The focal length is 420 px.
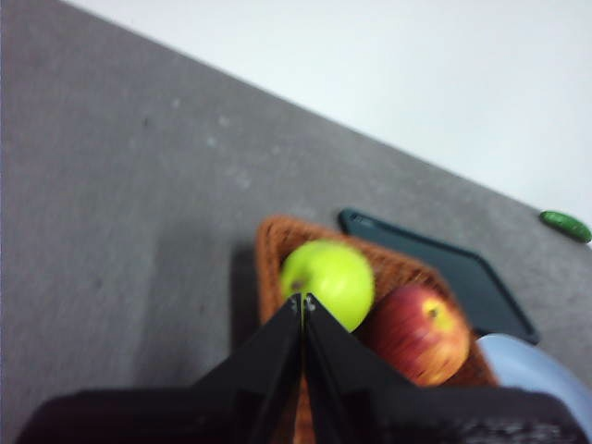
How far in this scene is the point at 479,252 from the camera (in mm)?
672

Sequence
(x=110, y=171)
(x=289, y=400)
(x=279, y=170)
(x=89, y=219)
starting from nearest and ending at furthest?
(x=289, y=400) → (x=89, y=219) → (x=110, y=171) → (x=279, y=170)

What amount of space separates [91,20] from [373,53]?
46.1cm

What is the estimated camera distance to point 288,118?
72.1 cm

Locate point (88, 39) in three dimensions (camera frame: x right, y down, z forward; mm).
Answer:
(-295, -252, 580)

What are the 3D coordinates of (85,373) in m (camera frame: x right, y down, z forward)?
(-0.124, 0.086, 0.240)

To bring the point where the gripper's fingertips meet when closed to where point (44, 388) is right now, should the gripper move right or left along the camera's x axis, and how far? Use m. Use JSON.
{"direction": "left", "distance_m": 0.138}

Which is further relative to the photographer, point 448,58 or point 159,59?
point 448,58

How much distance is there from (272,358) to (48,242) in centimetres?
26.8

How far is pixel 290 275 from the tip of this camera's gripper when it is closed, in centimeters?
17.4

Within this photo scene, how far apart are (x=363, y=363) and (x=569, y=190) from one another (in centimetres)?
118.2

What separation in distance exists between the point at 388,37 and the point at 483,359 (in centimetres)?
59.7

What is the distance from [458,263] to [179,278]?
1.357ft

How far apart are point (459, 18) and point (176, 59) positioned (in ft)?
1.617

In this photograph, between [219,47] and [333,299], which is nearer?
[333,299]

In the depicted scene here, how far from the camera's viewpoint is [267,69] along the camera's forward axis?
744 mm

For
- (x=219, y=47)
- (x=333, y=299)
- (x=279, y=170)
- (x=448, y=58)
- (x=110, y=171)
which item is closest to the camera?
(x=333, y=299)

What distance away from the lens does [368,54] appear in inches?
29.78

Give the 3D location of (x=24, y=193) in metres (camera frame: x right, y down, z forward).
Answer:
(-0.210, -0.022, 0.318)

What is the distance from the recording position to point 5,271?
263 mm

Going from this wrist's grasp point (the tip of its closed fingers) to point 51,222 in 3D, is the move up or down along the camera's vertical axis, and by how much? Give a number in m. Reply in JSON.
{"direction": "up", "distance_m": 0.030}

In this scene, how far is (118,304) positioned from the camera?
0.284 metres

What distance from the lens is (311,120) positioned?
2.524ft

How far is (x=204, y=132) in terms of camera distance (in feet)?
1.758

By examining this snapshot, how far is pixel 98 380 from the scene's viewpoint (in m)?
0.240

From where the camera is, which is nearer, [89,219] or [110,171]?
[89,219]

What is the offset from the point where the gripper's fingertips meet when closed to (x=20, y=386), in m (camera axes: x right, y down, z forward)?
(-0.148, 0.056, 0.095)
